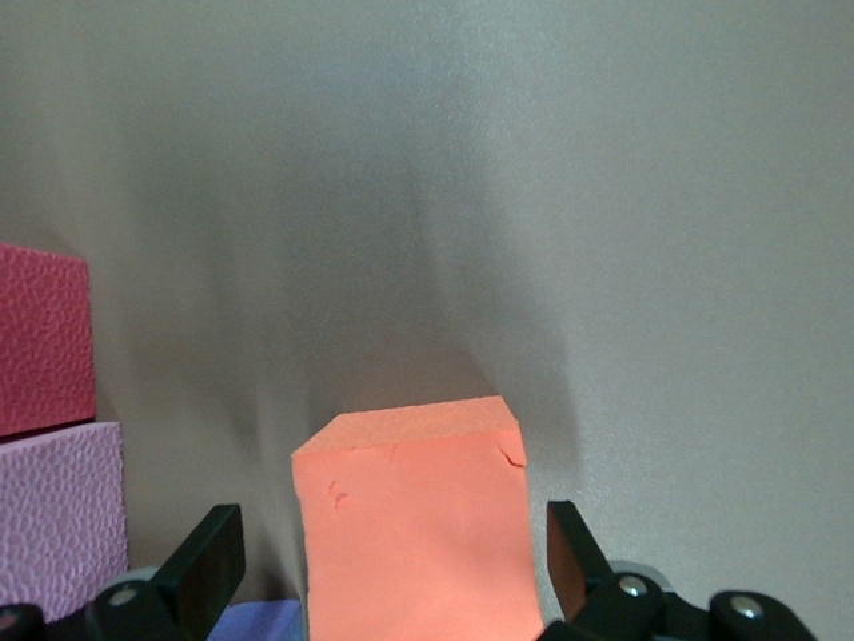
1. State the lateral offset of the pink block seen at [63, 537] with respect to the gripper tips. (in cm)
It comes to 10.4cm left.
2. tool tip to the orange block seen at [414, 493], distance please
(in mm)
Estimated at 45mm.
